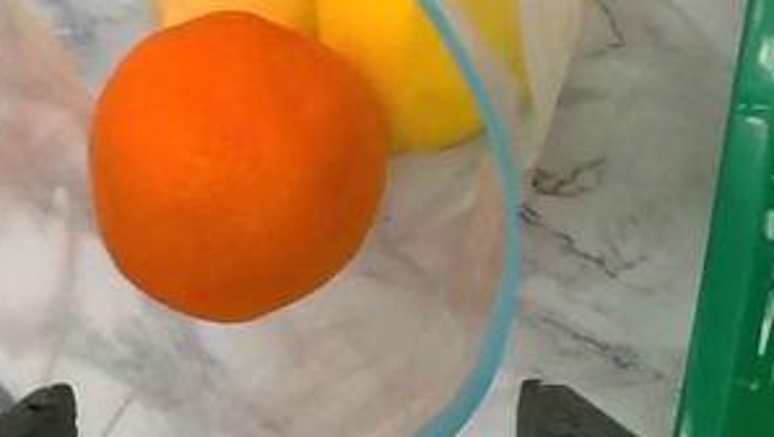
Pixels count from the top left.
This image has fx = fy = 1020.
If this photo were rotated 90 degrees clockwise, would the orange at pixel [240, 139] end up nearer the bottom or top?
[A] bottom
[B] top
B
A vertical line starts at the photo's centre and slides sideways. To cross the orange at pixel [240, 139] before reaching a side edge, which way should it slide, right or left?
[A] right
[B] left
B
